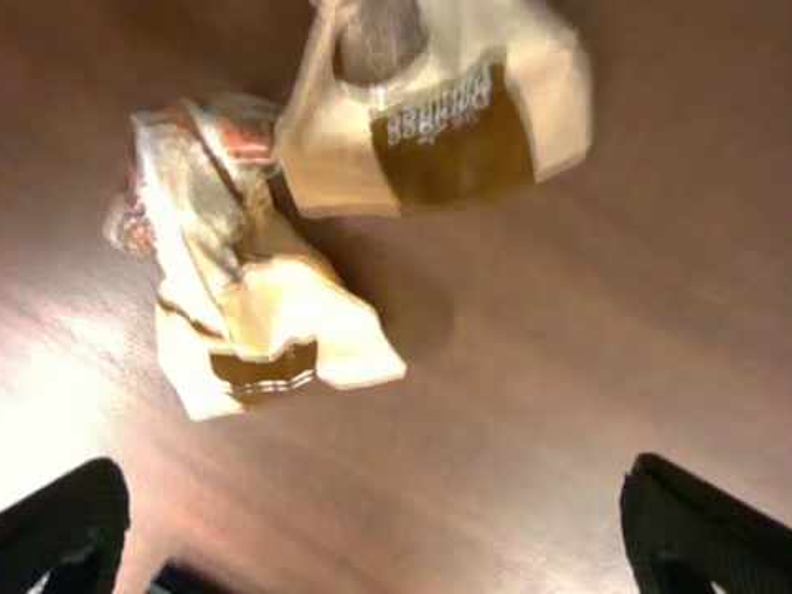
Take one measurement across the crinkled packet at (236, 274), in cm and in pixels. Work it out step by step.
True size ≈ 15.7 cm
Endpoints: (155, 112), (293, 387)
Size in the image = √((293 - 155)² + (387 - 112)²) = 308 px
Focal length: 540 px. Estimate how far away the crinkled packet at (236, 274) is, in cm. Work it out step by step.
Depth = focal length · true size / size in the image = 540 · 15.7 / 308 = 27.5 cm
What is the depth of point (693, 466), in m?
0.302
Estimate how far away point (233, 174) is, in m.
0.258
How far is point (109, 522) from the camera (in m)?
0.089
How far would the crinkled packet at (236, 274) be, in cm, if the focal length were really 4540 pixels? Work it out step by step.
Depth = focal length · true size / size in the image = 4540 · 15.7 / 308 = 231.4 cm
